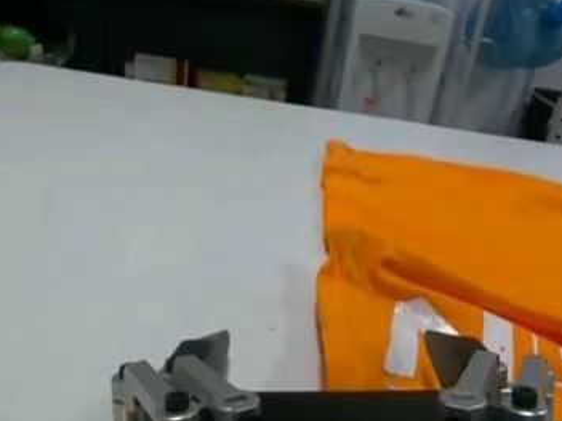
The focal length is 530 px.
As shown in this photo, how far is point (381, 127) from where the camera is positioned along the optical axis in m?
0.590

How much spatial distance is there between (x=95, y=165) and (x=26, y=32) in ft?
5.013

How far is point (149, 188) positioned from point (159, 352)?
166 millimetres

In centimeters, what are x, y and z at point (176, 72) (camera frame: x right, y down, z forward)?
(-35.3, -47.0, 182.5)

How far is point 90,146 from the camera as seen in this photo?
0.424 meters

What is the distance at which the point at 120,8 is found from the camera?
71.81 inches

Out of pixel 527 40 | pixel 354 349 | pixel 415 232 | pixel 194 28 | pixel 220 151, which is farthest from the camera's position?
pixel 194 28

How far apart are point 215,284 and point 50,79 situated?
1.303 feet

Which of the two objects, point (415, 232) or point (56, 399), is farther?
point (415, 232)

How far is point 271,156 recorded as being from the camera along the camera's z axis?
46.2cm

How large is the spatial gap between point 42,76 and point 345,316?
468 millimetres

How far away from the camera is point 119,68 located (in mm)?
1905

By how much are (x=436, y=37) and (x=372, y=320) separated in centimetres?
143.2

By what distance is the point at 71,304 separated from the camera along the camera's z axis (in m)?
0.250

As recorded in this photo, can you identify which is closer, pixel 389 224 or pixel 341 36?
pixel 389 224

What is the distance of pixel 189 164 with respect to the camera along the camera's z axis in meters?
0.418

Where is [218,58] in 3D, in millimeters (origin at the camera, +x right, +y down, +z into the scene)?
(-219, -538, 1885)

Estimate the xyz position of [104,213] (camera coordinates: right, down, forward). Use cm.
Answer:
(-10.9, 0.2, 33.2)

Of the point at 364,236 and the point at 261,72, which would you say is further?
the point at 261,72

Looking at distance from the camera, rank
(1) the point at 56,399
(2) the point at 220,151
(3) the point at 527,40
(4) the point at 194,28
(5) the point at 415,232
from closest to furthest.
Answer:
(1) the point at 56,399 < (5) the point at 415,232 < (2) the point at 220,151 < (3) the point at 527,40 < (4) the point at 194,28

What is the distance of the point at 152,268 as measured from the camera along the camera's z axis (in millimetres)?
286

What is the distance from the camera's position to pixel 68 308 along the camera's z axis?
247 millimetres

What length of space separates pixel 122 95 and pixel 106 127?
0.331 ft
